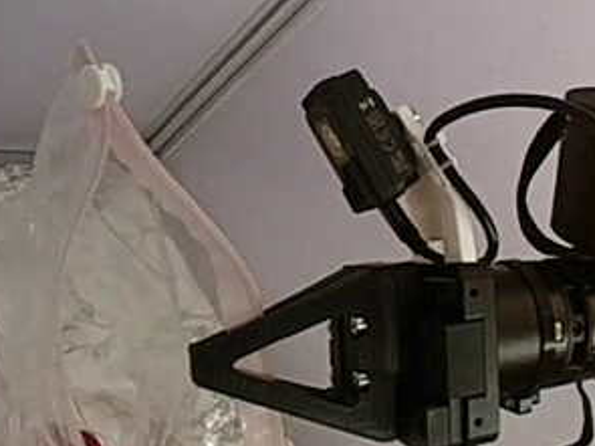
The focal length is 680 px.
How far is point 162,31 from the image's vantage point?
0.677m

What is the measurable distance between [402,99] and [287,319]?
493 millimetres

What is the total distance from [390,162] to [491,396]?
9.4 cm

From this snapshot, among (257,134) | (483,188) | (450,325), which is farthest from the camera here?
(257,134)

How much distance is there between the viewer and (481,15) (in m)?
0.662

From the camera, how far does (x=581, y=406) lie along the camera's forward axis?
635 millimetres

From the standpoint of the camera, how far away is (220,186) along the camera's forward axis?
2.673 feet

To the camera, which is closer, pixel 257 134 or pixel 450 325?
pixel 450 325

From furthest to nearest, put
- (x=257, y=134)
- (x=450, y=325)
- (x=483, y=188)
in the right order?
(x=257, y=134) → (x=483, y=188) → (x=450, y=325)

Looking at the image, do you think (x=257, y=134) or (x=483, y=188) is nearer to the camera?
(x=483, y=188)

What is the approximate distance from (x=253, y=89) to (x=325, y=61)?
0.099m

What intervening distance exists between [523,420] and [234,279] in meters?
0.513

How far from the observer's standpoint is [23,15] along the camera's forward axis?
0.532 m

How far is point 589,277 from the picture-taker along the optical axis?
0.890 feet

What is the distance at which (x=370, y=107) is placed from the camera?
258 millimetres

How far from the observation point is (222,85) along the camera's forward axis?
79.2cm

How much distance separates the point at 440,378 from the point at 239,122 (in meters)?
0.605

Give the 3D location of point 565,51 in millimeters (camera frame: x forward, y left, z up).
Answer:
(624, -268, 160)

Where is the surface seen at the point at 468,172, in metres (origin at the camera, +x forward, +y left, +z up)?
(0.679, -0.175, 0.049)

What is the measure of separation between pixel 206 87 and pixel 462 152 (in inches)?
12.30

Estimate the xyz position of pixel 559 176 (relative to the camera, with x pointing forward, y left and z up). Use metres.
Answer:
(0.277, -0.112, 0.018)

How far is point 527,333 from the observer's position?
25.6cm
